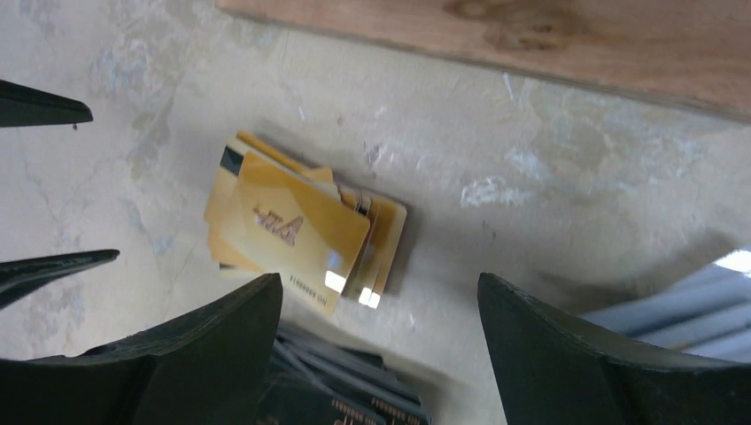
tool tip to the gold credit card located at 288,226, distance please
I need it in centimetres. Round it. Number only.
7
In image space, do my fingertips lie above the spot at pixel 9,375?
yes
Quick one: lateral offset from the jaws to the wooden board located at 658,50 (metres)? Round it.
right 0.10
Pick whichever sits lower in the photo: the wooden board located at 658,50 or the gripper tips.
the gripper tips
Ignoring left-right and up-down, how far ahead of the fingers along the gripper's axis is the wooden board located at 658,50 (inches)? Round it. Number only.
2
